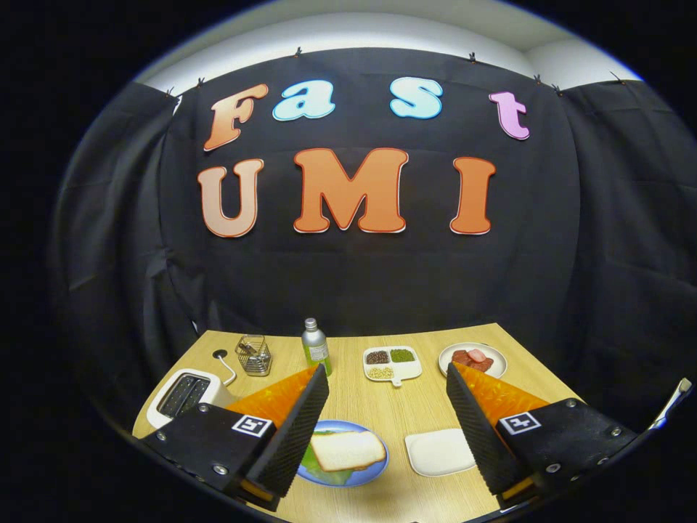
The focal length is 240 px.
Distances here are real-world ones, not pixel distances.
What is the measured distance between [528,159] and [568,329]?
0.896 m

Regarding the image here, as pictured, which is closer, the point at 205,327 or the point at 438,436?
the point at 438,436

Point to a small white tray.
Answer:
[437,452]

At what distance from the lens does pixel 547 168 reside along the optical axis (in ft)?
2.043

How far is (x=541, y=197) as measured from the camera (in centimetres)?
65.9

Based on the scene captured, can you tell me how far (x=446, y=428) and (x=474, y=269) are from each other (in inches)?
24.12

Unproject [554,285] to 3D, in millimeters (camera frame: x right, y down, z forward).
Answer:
(878, 112, 739)

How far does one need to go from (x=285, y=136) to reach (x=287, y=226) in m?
0.361

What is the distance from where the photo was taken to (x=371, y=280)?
799 millimetres

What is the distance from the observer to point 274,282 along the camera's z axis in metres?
0.840

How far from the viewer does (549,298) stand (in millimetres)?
757

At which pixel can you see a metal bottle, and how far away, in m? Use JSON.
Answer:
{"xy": [315, 346], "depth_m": 0.533}

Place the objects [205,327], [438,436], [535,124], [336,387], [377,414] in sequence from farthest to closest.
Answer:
[205,327], [535,124], [336,387], [377,414], [438,436]

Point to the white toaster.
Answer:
(184,396)

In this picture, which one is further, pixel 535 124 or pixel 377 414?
pixel 535 124

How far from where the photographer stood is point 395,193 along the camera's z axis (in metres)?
0.709

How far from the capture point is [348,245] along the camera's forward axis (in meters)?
0.776

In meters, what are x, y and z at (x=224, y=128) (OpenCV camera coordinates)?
(-0.517, -0.593, 0.698)

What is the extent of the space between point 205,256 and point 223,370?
1.728ft

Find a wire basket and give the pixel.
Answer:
(253,354)

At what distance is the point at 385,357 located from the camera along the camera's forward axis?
0.634 metres

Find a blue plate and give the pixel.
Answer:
(377, 471)
